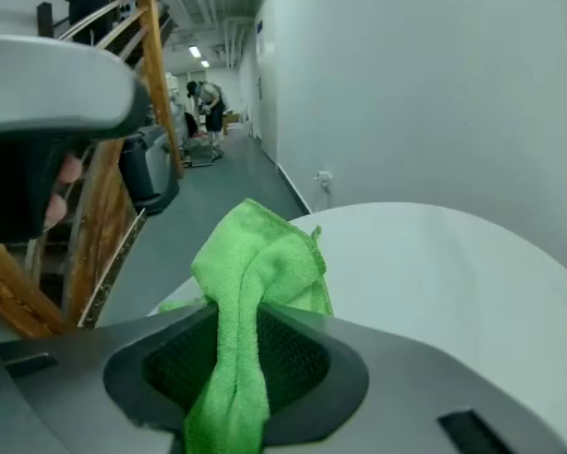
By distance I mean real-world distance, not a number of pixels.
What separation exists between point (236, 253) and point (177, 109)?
107.72 inches

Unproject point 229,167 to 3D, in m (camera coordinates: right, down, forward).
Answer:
(-0.694, -0.780, 2.335)

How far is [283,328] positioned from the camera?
0.088 m

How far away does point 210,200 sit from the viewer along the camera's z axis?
166.4 centimetres

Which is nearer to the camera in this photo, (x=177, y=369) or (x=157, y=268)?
(x=177, y=369)

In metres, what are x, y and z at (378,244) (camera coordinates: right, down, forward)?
(0.100, 0.019, 0.199)

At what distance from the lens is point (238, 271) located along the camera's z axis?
11.3 centimetres

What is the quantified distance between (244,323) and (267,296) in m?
0.021

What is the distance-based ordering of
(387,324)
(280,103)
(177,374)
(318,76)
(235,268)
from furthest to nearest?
(280,103) → (318,76) → (387,324) → (235,268) → (177,374)

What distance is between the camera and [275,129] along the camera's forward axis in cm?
201.3

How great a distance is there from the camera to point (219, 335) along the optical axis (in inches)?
3.94

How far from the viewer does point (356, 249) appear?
0.193 meters

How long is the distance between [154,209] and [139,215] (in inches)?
6.34

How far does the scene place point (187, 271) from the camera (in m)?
1.029

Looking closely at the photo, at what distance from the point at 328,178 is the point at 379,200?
412 millimetres

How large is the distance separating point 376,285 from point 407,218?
120mm

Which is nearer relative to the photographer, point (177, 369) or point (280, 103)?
point (177, 369)

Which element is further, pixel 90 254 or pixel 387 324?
pixel 90 254

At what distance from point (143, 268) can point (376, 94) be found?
1479mm

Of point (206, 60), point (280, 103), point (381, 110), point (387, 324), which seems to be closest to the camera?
point (387, 324)

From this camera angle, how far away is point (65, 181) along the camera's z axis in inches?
1.99

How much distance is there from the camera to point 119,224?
0.968 meters

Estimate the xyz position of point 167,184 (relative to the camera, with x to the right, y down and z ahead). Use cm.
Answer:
(-106.5, -39.5, 151.5)
